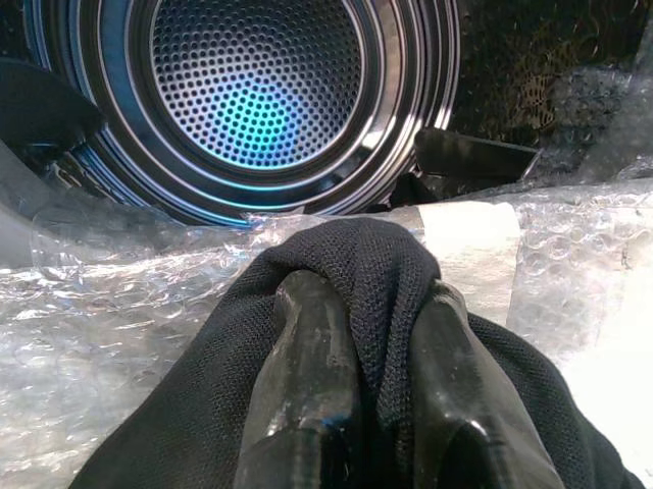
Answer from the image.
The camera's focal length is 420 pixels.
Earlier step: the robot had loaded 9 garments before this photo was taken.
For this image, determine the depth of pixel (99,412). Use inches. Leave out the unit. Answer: 5
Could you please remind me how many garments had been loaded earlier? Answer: 9 garments.
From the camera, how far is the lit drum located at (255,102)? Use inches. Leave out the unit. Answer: 26
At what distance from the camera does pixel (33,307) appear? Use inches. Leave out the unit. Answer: 5
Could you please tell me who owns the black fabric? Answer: Can't tell from the photo.
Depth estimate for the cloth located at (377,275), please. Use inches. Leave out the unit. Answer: 3
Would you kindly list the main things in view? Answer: Black cloth, gripper fingers, bubble wrap, perforated metal drum.
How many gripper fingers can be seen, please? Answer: There are two gripper fingers in view.
